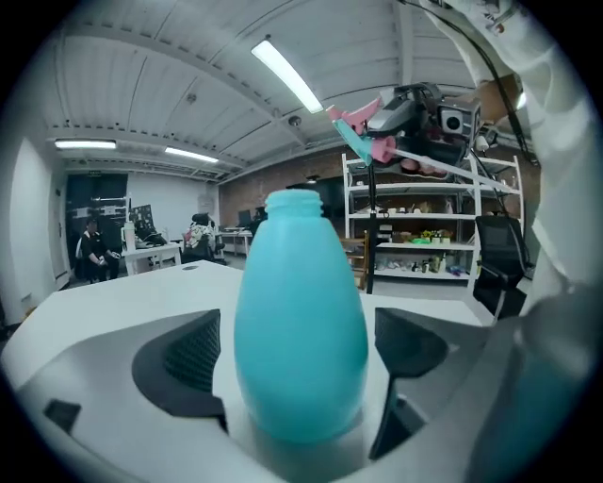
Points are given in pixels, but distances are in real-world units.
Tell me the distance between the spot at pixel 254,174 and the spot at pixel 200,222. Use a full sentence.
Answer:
Between the spot at pixel 254,174 and the spot at pixel 200,222, the distance is 9.0 feet.
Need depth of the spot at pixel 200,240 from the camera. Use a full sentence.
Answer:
The camera is separated from the spot at pixel 200,240 by 6.8 feet.
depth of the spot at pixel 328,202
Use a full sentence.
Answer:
The spot at pixel 328,202 is at a depth of 9.6 feet.
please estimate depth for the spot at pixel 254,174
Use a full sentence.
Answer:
From the viewpoint of this photo, the spot at pixel 254,174 is 14.4 feet away.
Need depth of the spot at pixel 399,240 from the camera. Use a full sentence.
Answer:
The image puts the spot at pixel 399,240 at a depth of 7.5 feet.
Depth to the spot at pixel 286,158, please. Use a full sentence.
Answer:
Measured from the camera, the spot at pixel 286,158 is 11.9 feet away.
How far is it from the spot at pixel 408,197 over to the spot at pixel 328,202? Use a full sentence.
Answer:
The spot at pixel 408,197 and the spot at pixel 328,202 sit about 5.5 feet from each other.
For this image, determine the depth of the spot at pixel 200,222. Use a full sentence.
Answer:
Judging by eye, the spot at pixel 200,222 is 8.0 feet from the camera.
